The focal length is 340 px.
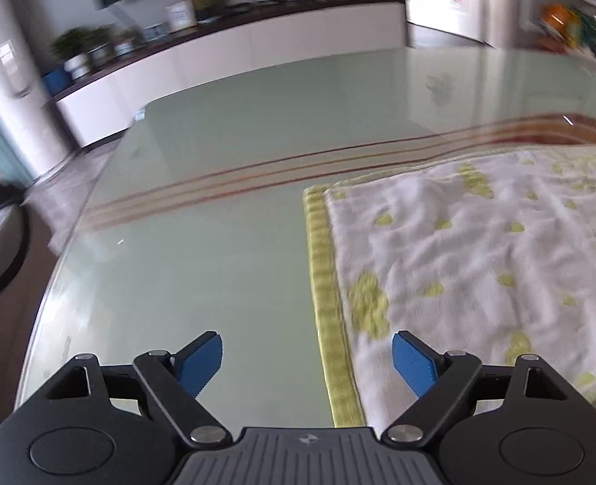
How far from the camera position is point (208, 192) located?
30.7 centimetres

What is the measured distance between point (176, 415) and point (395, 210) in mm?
223

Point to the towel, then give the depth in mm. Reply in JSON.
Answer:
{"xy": [498, 261], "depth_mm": 221}

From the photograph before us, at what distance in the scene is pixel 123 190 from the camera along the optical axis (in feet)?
1.122

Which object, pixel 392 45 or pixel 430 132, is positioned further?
pixel 392 45

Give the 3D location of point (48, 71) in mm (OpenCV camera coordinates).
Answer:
(-1565, -1074, 1460)

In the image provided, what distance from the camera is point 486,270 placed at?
0.216 metres

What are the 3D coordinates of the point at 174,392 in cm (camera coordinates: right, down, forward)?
(-3.0, 3.6, 7.3)

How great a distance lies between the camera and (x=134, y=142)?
16.54 inches

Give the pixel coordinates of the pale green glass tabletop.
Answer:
(215, 261)

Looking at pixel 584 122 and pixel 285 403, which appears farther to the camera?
pixel 584 122

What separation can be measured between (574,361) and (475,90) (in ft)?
1.168

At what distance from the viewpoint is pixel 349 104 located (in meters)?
0.379

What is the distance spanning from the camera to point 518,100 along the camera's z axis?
351mm

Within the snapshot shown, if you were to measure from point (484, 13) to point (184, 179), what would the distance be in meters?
2.515

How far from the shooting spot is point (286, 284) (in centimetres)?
22.4

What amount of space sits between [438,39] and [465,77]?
2220 mm

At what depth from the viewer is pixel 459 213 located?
250 mm

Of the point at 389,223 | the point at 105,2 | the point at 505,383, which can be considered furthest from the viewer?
the point at 105,2
